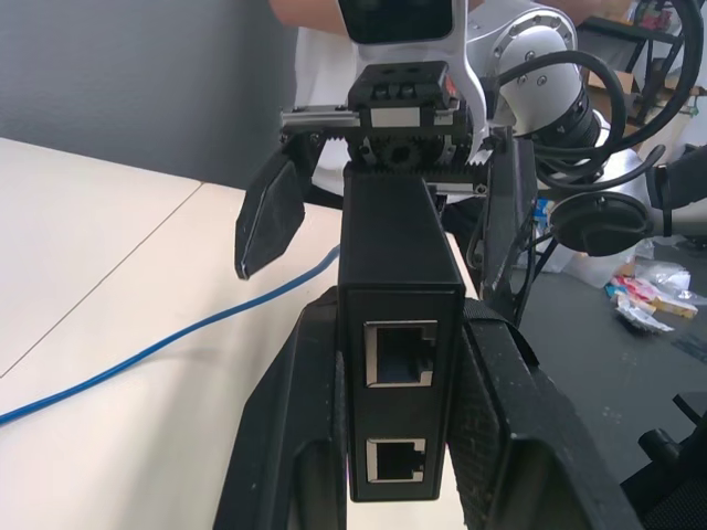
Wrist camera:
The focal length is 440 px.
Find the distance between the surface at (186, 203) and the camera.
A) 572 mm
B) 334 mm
A
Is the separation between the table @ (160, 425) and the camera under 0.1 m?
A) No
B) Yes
A
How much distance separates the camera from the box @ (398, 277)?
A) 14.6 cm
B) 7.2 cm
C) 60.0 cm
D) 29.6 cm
B
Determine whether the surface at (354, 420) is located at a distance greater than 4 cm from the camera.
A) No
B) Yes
B
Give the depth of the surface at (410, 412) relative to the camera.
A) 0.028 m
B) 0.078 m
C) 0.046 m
B
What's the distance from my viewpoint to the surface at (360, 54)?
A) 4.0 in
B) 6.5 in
B
